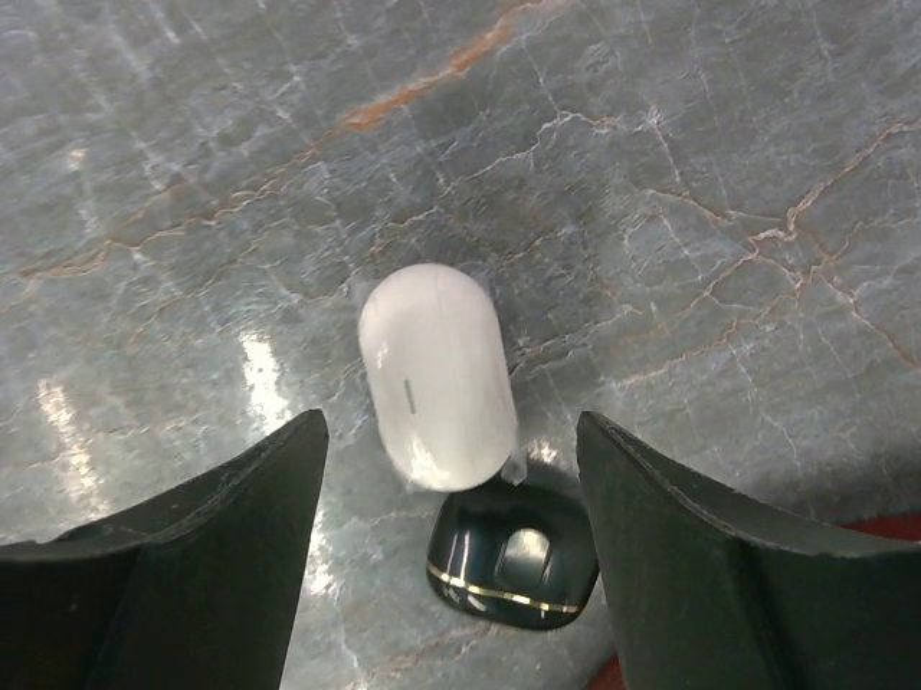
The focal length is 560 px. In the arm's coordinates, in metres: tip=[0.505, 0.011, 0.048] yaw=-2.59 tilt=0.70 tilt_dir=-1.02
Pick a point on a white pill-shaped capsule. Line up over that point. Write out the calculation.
White pill-shaped capsule: at (435, 377)
Spot straight below the gripper: (451, 417)
Gap right in the image ≈ -0.005 m
Gap up in the image ≈ 0.011 m
Image right, in the arm's axes = (cos(yaw), sin(yaw)) = (cos(-2.59), sin(-2.59)) = (-0.852, -0.524)
Image up, in the arm's axes = (-sin(yaw), cos(yaw)) = (0.524, -0.852)
Move = gap right × image right + gap up × image up = -0.005 × (-0.852, -0.524) + 0.011 × (0.524, -0.852) = (0.010, -0.007) m
New position = tip + move = (0.505, 0.011) + (0.010, -0.007) = (0.515, 0.004) m
Length of the move = √(0.010² + (-0.007)²) = 0.012 m
Lined up to begin with (within 0.02 m)? 0.012 < 0.02, so yes
